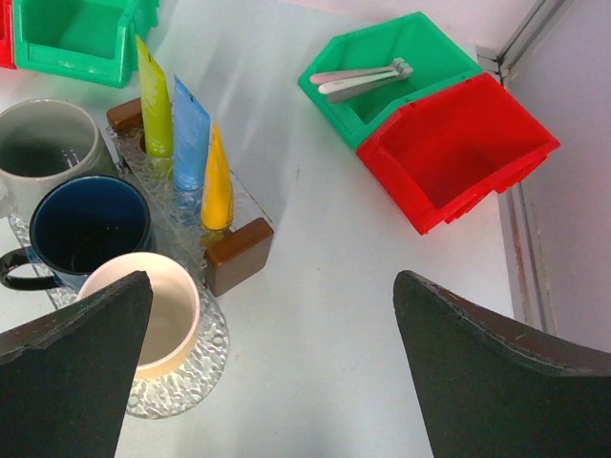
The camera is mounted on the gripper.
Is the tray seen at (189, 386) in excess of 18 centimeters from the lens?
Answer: yep
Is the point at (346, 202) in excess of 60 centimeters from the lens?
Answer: nope
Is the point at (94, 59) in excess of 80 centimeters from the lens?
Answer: nope
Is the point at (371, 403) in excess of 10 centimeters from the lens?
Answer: yep
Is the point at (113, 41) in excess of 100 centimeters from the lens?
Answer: nope
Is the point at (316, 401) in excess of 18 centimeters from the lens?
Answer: yep
